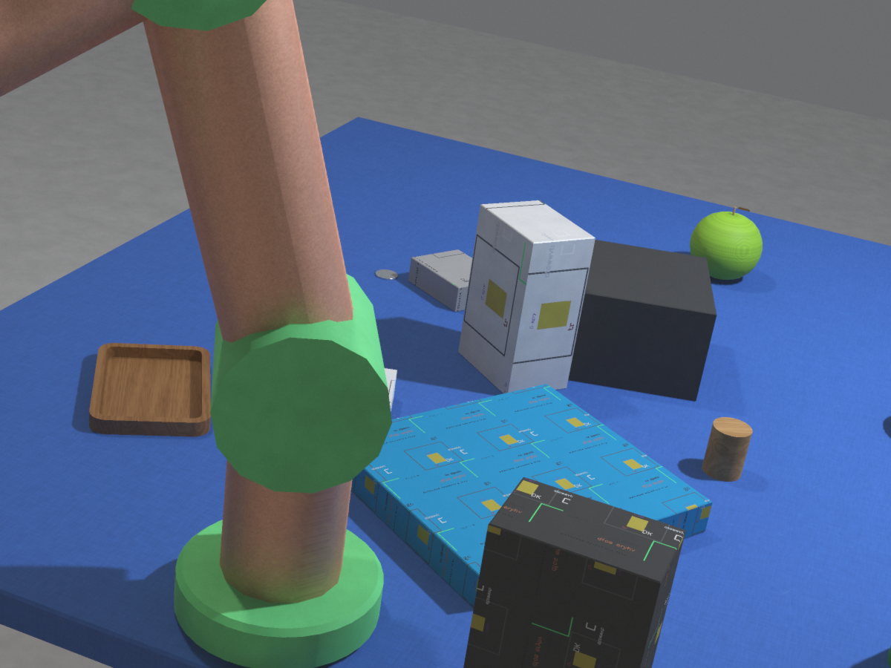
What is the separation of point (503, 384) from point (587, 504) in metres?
0.462

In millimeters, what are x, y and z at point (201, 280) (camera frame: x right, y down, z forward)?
(-255, -56, 1393)

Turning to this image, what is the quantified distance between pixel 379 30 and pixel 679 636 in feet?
15.901

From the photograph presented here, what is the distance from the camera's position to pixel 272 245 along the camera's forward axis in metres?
0.760

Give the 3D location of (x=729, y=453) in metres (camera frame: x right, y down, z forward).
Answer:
(0.244, 0.103, 1.147)

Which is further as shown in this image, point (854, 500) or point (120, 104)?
point (120, 104)

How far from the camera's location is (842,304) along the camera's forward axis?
1.564 m

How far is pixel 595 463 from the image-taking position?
1.099m

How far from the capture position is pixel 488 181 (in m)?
1.798

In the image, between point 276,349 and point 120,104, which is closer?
point 276,349

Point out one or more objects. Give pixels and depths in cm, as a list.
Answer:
- box (485, 459): 108.3 cm

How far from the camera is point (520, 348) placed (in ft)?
4.024

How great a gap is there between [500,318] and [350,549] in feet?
1.204

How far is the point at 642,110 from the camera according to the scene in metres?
4.949

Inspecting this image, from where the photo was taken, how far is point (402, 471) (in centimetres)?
104.8

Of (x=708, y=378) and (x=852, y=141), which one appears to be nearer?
(x=708, y=378)

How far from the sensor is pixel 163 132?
4013mm

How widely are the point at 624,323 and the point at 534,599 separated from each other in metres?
0.536
